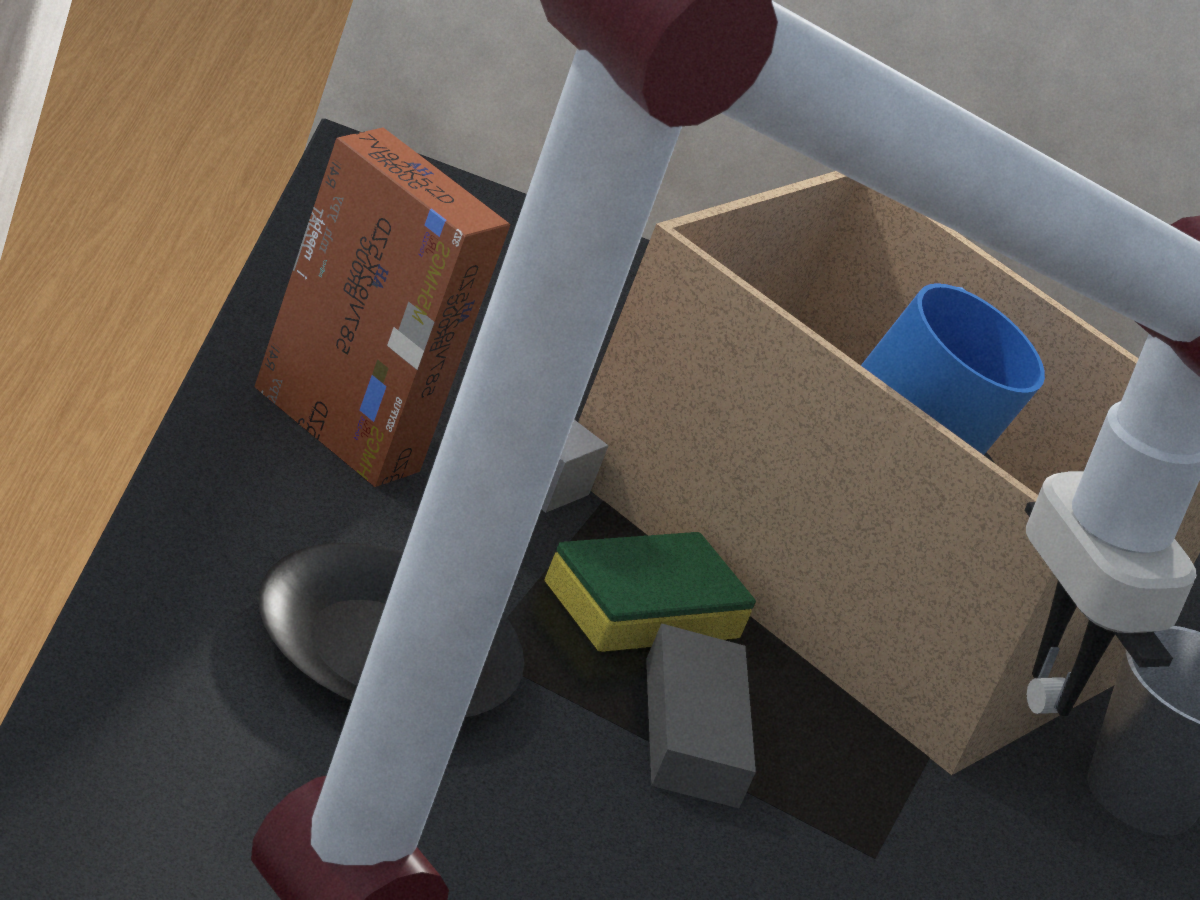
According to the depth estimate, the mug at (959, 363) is 1.81m from the camera.
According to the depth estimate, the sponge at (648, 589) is 1.83m from the camera.
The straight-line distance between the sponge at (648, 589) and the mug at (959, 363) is 0.21m.
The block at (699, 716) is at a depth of 1.75m.
